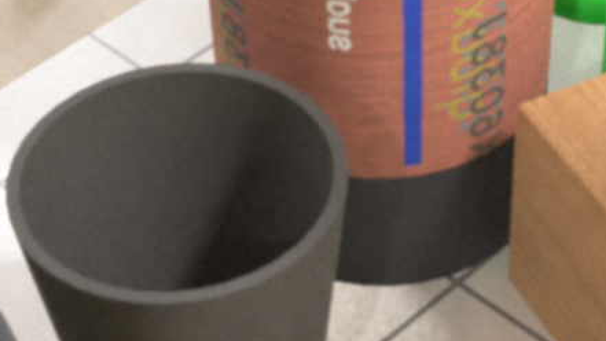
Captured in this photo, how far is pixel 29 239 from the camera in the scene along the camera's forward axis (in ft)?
1.213

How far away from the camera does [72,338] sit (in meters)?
0.382

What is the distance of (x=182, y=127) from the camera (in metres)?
0.415

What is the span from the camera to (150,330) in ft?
1.193

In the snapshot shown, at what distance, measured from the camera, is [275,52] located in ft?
1.414

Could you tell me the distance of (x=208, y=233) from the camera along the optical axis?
1.421 feet
